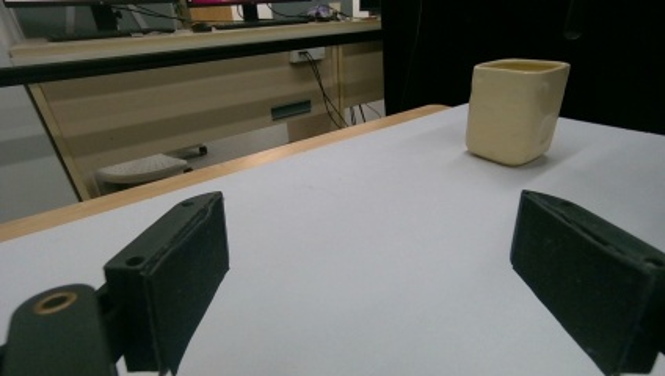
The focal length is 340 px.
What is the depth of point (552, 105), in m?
0.37
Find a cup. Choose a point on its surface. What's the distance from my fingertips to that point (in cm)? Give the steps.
Where the fingertips would meet: at (362, 210), depth ≈ 11.4 cm
Cup: at (518, 85), depth ≈ 35.4 cm
Ahead = object depth − fingertip depth = 35.4 − 11.4 = 24.0 cm
Right of the fingertips ≈ 18.4 cm
Down from the fingertips ≈ -11.5 cm
Total distance = √(ahead² + right² + down²) = √(24.0² + 18.4² + (-11.5)²) = 32.4 cm
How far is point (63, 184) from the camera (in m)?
1.17
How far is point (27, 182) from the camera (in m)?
1.11
